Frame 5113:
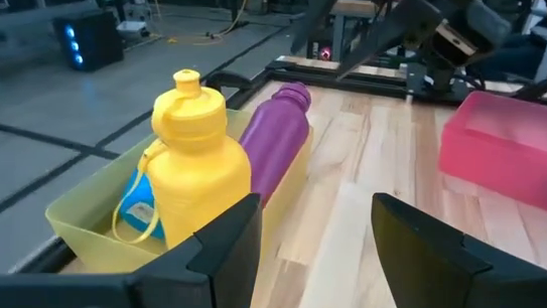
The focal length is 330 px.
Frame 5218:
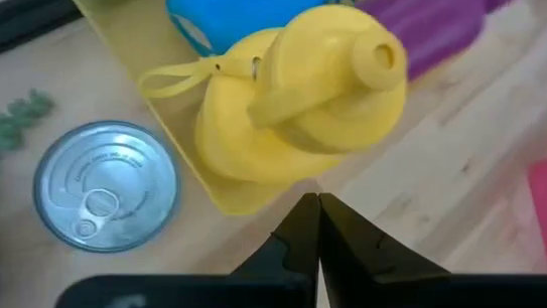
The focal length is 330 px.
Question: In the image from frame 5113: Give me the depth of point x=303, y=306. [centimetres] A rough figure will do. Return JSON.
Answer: {"answer_cm": 29}

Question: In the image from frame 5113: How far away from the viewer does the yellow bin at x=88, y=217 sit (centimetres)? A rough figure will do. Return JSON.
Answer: {"answer_cm": 34}

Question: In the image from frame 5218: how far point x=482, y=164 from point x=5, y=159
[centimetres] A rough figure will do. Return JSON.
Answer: {"answer_cm": 42}

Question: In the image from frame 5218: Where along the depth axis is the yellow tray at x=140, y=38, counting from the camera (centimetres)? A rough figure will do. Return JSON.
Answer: {"answer_cm": 25}

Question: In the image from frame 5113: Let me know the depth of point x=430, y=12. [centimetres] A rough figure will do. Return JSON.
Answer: {"answer_cm": 20}

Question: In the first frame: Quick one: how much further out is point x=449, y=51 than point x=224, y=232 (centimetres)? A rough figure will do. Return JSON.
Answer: {"answer_cm": 16}

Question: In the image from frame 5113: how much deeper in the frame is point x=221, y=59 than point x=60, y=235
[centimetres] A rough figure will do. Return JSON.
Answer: {"answer_cm": 320}

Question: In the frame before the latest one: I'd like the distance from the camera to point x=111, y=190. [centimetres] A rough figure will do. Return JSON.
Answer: {"answer_cm": 36}

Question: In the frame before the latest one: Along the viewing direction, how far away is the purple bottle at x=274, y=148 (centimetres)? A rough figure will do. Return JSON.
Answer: {"answer_cm": 36}

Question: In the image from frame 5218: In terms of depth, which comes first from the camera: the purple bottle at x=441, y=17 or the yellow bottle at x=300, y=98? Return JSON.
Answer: {"answer": "yellow bottle"}

